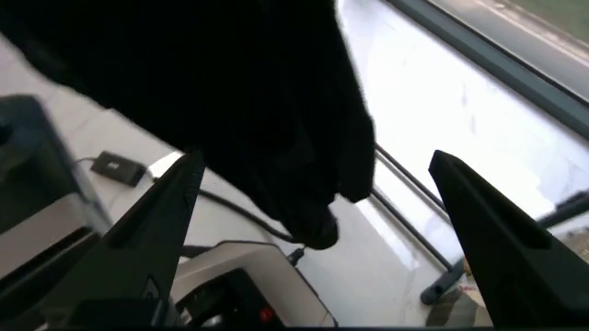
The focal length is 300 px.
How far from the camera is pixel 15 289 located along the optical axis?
10.72 inches

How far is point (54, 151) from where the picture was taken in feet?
1.144

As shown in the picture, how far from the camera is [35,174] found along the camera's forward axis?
324 mm

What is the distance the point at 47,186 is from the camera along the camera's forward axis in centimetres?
32.1

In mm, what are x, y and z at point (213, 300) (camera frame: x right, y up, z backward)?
(-190, -318, -704)

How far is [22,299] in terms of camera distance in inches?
10.84

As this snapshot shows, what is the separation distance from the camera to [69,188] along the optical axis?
0.327 meters

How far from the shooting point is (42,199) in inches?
12.37

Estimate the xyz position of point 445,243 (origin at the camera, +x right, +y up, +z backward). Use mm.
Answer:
(489, -245, -946)

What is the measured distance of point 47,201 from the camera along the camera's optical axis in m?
0.314

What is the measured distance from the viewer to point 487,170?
102.4cm

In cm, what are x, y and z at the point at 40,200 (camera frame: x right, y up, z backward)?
(-26.9, -3.7, -31.3)
